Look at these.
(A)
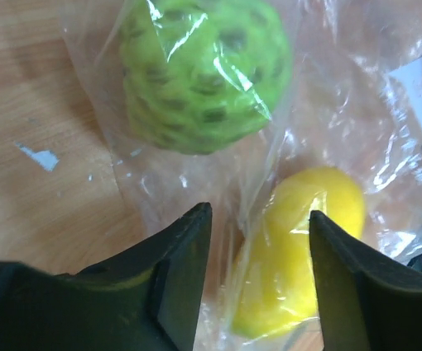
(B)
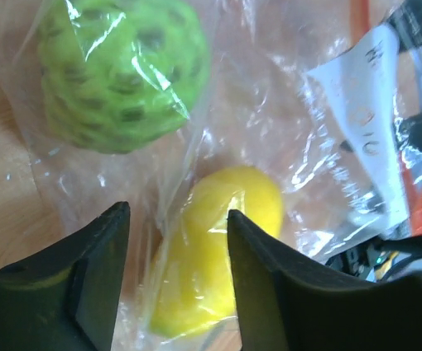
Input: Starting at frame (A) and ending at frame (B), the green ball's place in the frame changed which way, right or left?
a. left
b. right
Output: a
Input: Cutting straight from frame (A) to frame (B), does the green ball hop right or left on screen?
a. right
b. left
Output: b
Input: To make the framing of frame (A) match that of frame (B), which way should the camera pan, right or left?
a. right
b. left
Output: a
